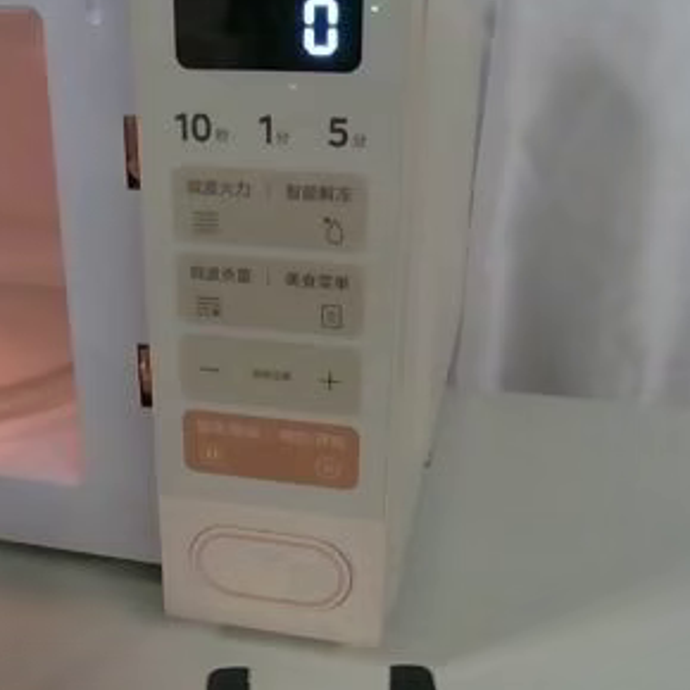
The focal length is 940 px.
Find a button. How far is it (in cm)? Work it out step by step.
Pixel: (253, 565)
Opposite edges: (192, 555), (350, 579)
Size in pixels = sqrt((350 - 192)^2 + (579 - 555)^2) = 160 px
Physical size: about 5.6 cm
Depth = focal length * physical size / size in pixels = 940 * 5.6 / 160 = 32.9 cm
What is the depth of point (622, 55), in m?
0.550
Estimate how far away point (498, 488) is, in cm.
45.4
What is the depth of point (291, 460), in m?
0.305
